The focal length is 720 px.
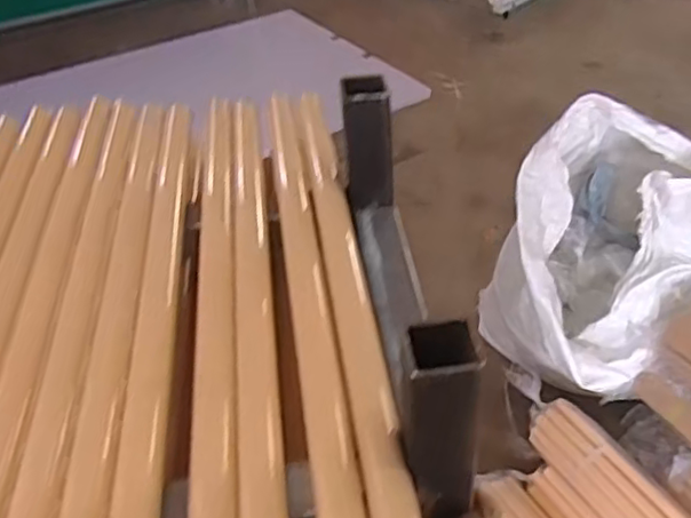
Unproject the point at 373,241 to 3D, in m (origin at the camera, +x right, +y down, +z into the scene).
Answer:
(0.025, -0.014, 0.627)

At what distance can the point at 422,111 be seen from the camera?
2.856 meters

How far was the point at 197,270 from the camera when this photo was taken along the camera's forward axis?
0.589 metres

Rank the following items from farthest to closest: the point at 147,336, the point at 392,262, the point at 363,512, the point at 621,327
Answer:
the point at 621,327 → the point at 392,262 → the point at 147,336 → the point at 363,512

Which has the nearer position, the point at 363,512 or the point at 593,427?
the point at 363,512

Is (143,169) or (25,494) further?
(143,169)

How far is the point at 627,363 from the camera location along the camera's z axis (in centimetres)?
139.5

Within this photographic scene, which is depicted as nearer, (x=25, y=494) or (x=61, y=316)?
(x=25, y=494)

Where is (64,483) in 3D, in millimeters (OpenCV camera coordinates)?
(-163, 132, 432)

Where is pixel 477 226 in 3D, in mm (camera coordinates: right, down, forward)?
(440, -106, 2366)

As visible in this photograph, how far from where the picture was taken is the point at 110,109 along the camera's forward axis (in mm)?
795

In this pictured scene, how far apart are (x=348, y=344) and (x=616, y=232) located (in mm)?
1172

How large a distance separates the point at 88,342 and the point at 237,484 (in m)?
0.173

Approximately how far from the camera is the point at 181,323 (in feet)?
1.782

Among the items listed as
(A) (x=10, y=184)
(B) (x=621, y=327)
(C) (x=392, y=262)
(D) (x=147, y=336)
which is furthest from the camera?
(B) (x=621, y=327)

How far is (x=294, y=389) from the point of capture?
0.478m

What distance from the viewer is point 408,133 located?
273.2cm

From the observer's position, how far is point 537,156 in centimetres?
142.5

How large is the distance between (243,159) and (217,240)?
118mm

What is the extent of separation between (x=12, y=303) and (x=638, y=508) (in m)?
1.246

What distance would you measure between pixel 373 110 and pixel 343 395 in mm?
262

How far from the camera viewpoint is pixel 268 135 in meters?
0.738

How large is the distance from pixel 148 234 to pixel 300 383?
8.76 inches
